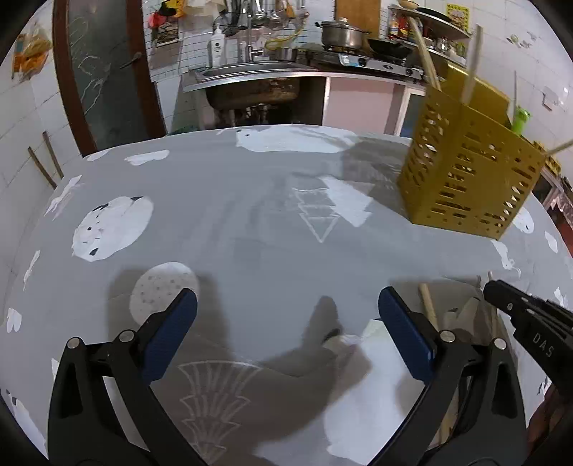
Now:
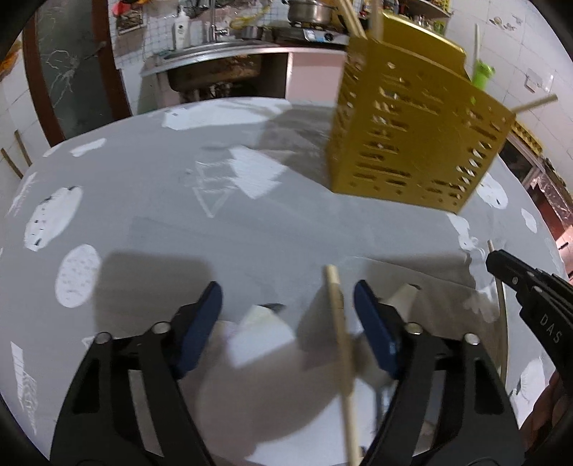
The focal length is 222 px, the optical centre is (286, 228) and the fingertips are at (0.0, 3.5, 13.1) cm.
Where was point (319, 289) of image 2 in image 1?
[417, 304]
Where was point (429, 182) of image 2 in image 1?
[482, 215]
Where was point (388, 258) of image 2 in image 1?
[459, 278]
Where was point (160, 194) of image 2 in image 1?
[262, 216]
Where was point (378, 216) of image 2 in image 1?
[447, 244]
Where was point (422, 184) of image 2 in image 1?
[477, 216]
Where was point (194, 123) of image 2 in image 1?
[272, 146]
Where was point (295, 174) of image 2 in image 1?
[380, 205]
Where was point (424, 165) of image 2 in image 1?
[481, 201]
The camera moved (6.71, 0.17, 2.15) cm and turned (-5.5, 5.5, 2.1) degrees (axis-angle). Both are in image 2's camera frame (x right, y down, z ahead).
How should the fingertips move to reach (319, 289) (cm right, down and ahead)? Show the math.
Match in image 1: (417, 304)
Lens distortion: too large to triangulate
Depth ~ 13.5 cm
Right of the camera = (x - centre x) * depth / focal length = (319 - 286) * 13.5 / 222 = 2.0 cm
Down from the camera = (y - centre y) * depth / focal length = (289 - 228) * 13.5 / 222 = 3.7 cm
Offset = (right, down, depth) - fingertips = (2.0, 3.7, 13.5) - (0.0, 3.5, 13.1) = (2.0, 0.2, 0.4) cm
Between the fingers? maybe
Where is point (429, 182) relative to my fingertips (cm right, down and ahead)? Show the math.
Match in image 1: (482, 215)
Lens distortion: too large to triangulate
Depth ~ 16.4 cm
Right of the camera ~ 12.7 cm
Down from the camera ~ -4.1 cm
Offset = (right, down, depth) - fingertips = (12.7, -4.1, 16.4) - (0.0, 3.5, 13.1) = (12.7, -7.6, 3.3) cm
Between the fingers? no
